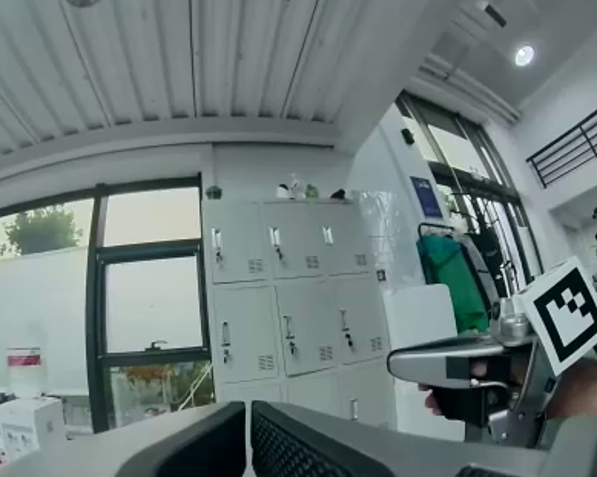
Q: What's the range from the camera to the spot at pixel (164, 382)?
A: Along the camera's viewing axis, the spot at pixel (164, 382) is 134 cm out.
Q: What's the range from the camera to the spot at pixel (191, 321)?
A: Along the camera's viewing axis, the spot at pixel (191, 321) is 155 cm out.
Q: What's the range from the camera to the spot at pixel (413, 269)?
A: Along the camera's viewing axis, the spot at pixel (413, 269) is 154 cm out.
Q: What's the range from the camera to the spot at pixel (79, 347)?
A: Along the camera's viewing axis, the spot at pixel (79, 347) is 115 cm out.
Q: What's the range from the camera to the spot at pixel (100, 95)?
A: Along the camera's viewing axis, the spot at pixel (100, 95) is 130 cm out.
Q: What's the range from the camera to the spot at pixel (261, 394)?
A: Along the camera's viewing axis, the spot at pixel (261, 394) is 87 cm out.
